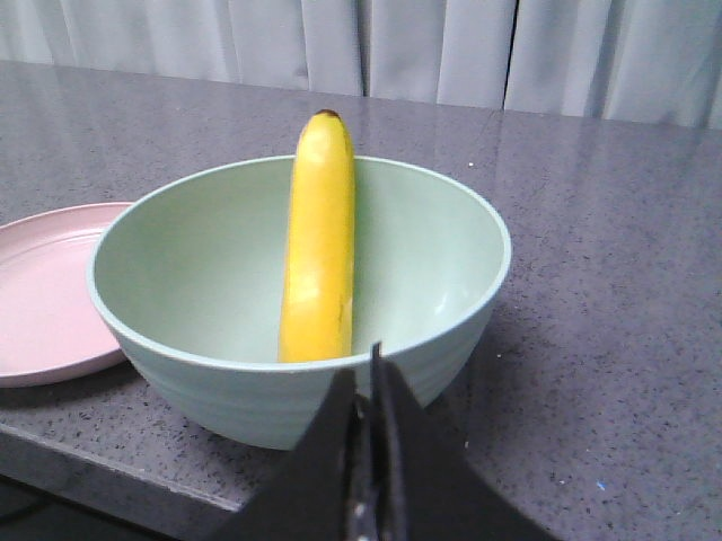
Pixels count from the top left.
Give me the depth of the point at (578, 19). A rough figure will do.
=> ~0.65 m
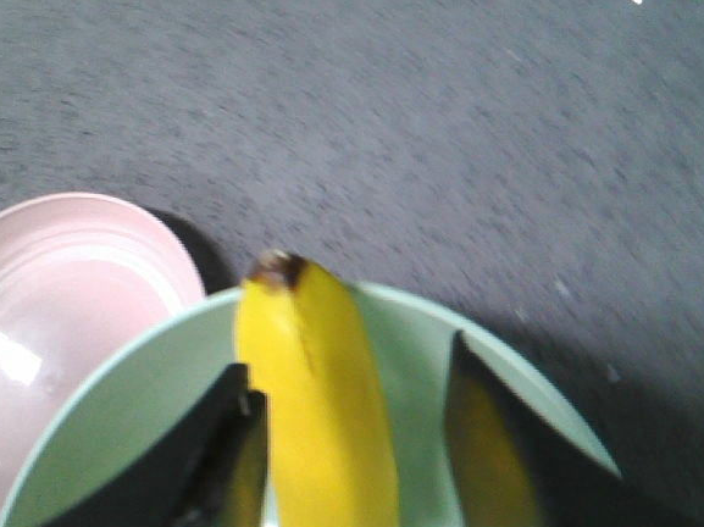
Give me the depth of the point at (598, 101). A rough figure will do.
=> ~0.29 m
